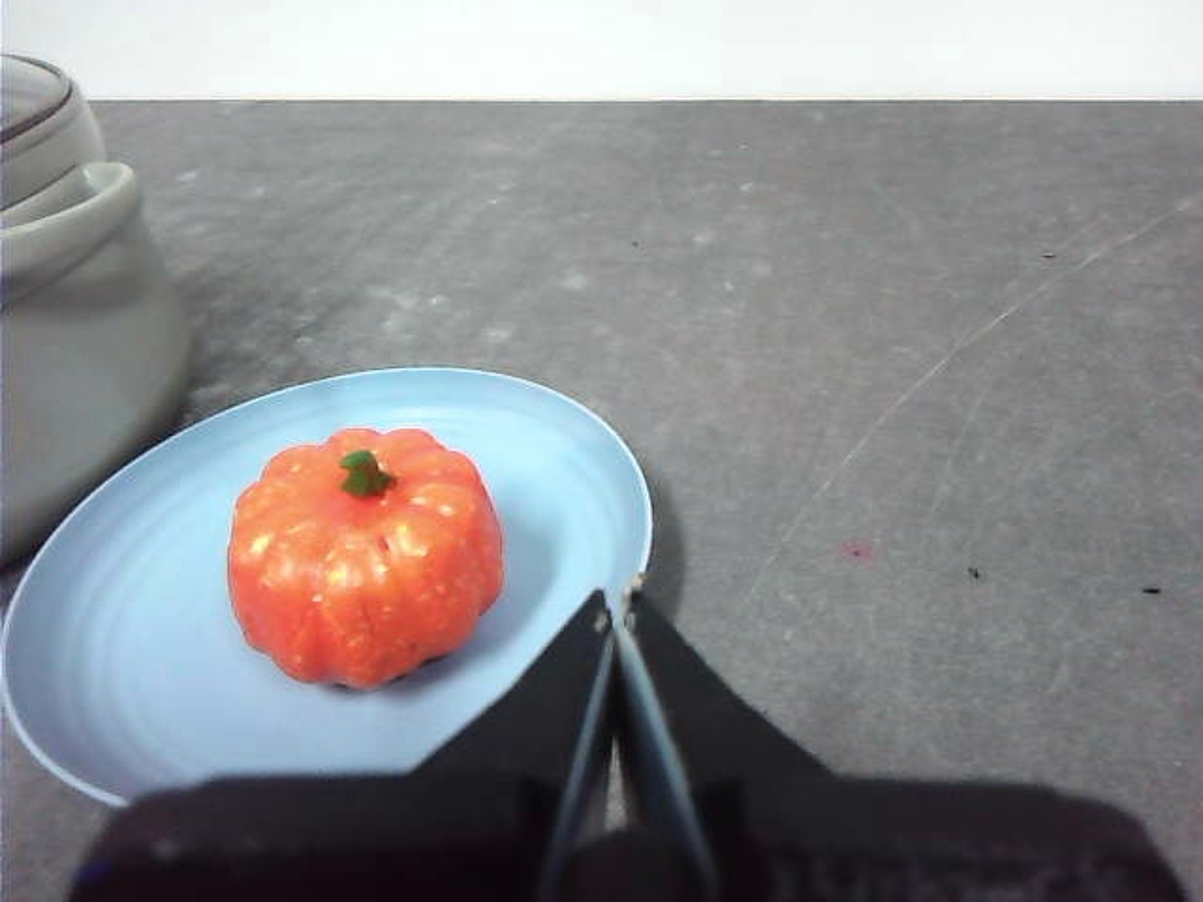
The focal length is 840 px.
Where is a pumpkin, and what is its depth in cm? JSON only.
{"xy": [365, 555], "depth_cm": 22.6}
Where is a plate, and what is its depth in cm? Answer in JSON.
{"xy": [113, 637], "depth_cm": 27.2}
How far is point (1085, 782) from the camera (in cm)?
22.1
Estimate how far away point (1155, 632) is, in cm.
25.6
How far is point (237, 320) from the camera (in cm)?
45.3
